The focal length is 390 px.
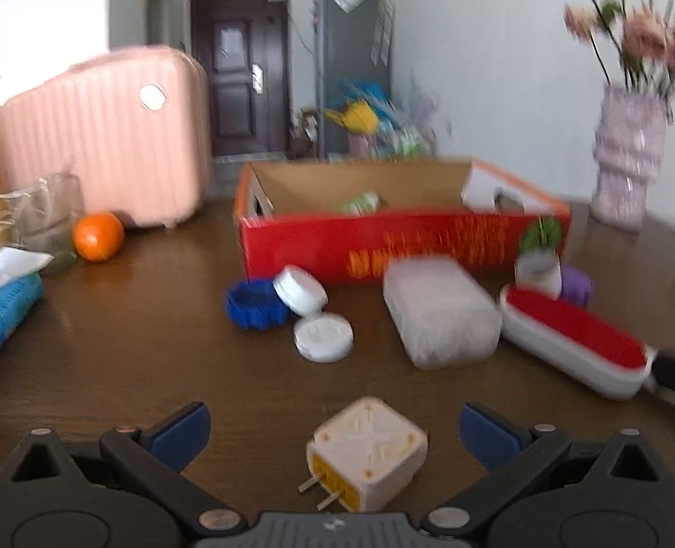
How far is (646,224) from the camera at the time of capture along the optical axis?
586 millimetres

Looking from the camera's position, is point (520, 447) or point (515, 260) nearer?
point (520, 447)

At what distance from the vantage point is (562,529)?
47mm

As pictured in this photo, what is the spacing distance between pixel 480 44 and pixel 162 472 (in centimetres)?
178.3

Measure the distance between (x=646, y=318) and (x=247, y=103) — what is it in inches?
185.45

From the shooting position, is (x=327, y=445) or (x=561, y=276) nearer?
(x=327, y=445)

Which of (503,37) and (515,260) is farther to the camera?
(503,37)

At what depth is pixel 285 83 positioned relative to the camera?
13.900ft

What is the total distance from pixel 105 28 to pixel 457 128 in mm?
2313

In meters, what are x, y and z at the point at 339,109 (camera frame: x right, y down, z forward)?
(0.014, -1.227, 2.737)

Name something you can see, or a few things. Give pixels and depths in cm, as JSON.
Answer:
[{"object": "white plug adapter", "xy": [367, 455], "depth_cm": 15.7}]

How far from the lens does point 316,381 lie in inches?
9.65

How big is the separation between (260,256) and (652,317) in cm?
39.0

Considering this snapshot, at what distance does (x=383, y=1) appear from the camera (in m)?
2.46

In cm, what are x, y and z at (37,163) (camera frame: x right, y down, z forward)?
(-39.8, -15.8, 39.6)

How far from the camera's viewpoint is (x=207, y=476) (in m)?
0.18

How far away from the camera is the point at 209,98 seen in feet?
13.76

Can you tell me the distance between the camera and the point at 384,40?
2.62 meters
